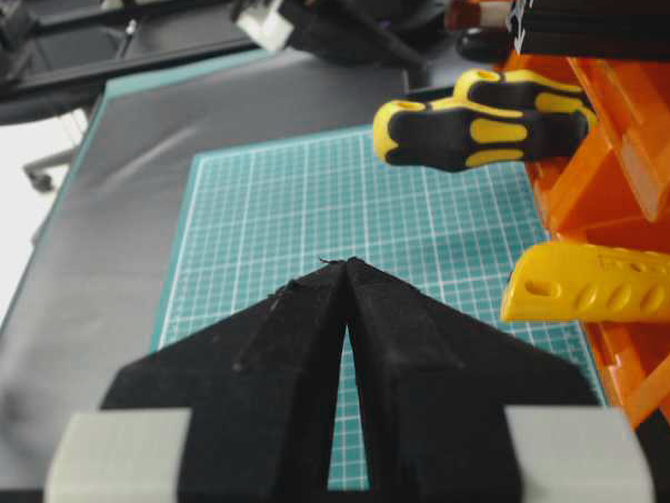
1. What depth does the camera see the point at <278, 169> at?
60.7 centimetres.
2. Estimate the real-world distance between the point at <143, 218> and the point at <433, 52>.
31.6 centimetres.
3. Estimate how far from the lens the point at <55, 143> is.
213.1 centimetres.
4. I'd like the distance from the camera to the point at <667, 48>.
18.0 centimetres.
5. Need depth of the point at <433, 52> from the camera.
69.4 centimetres.
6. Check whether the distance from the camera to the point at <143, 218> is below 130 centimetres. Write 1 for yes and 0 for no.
1
